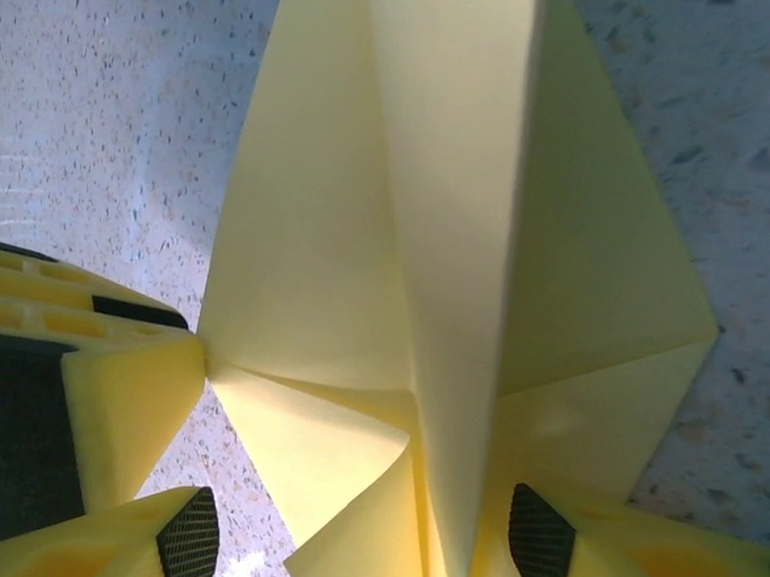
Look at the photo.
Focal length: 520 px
You point straight at the paper at (379, 302) after moving 0.3 centimetres to the right and 2.4 centimetres up.
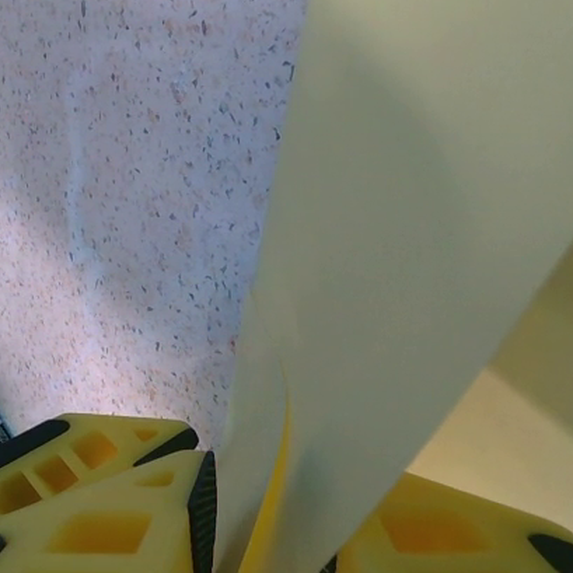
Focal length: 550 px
You point straight at the yellow paper sheet at (484, 74) after moving 3.9 centimetres to the right and 6.1 centimetres up.
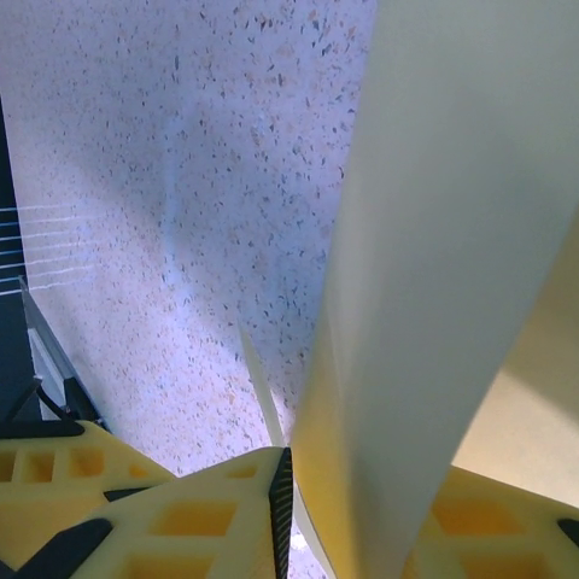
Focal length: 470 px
You point straight at the paper at (492, 103) after moving 3.3 centimetres to the right and 6.5 centimetres up.
